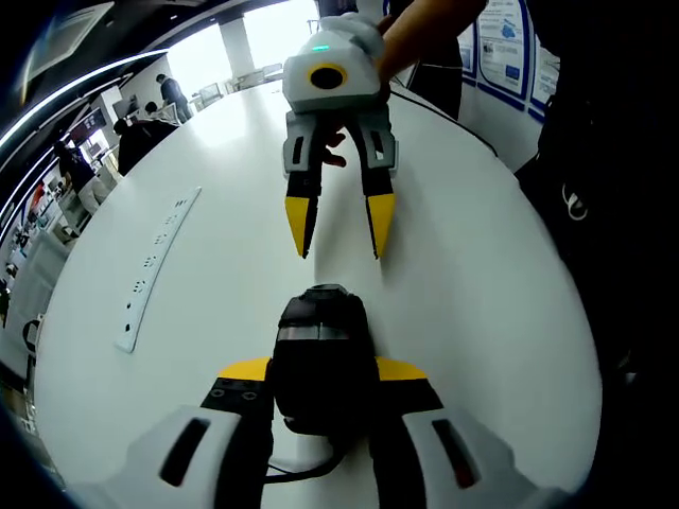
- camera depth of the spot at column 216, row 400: 6.3 centimetres
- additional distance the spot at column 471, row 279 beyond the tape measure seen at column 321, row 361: 10.3 centimetres
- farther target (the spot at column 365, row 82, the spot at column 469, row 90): the spot at column 469, row 90
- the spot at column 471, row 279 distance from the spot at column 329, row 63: 21.7 centimetres
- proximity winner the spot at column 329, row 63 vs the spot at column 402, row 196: the spot at column 329, row 63
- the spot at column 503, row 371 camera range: 12.6 centimetres
